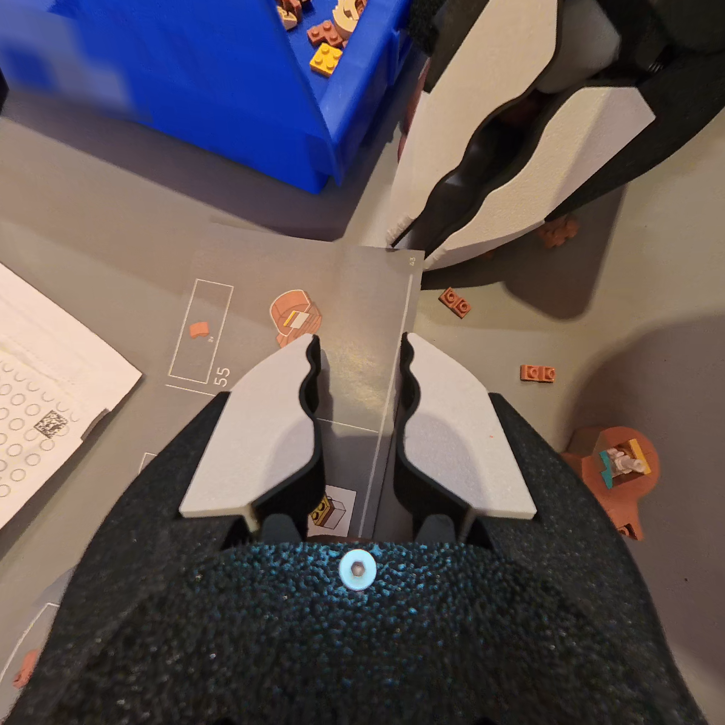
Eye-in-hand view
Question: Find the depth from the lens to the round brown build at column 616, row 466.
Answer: 14.0 cm

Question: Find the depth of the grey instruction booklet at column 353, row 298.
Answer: 16.6 cm

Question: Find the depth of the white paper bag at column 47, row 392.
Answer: 15.9 cm

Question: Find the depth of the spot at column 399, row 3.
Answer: 13.1 cm

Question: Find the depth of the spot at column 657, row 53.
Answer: 9.4 cm

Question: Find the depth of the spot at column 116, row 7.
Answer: 10.2 cm

